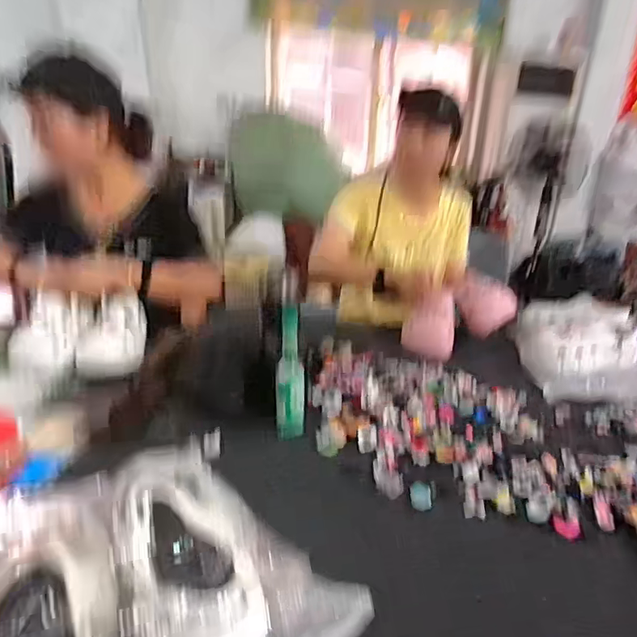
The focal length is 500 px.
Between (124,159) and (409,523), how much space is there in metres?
1.152

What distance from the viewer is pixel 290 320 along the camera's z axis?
69.3 cm

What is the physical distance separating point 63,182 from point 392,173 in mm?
800

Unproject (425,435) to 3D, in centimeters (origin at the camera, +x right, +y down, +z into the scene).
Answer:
(16.2, 17.6, 71.8)

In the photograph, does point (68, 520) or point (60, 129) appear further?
point (60, 129)

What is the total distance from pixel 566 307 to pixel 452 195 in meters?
0.453

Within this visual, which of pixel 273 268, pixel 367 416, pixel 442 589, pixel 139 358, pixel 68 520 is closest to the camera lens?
pixel 68 520

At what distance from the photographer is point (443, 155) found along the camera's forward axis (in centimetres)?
124.1

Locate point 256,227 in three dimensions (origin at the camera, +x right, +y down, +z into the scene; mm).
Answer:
(-323, -485, 2941)

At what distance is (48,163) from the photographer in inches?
53.22

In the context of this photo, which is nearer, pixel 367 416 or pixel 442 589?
pixel 442 589

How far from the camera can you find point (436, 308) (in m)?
1.011

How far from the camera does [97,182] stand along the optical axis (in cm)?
141.8

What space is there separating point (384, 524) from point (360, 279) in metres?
0.867

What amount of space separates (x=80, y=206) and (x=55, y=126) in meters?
0.201

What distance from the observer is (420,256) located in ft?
4.398

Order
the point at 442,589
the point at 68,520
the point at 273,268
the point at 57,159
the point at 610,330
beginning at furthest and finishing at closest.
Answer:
the point at 273,268 > the point at 57,159 > the point at 610,330 > the point at 442,589 > the point at 68,520

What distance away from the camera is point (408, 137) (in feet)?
4.049

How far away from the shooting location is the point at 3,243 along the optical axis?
1.408m

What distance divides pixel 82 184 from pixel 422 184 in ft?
2.773

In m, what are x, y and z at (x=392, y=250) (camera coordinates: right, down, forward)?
(0.197, -0.174, 1.316)

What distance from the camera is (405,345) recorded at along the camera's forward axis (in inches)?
41.79

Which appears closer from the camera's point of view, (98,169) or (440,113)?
(440,113)
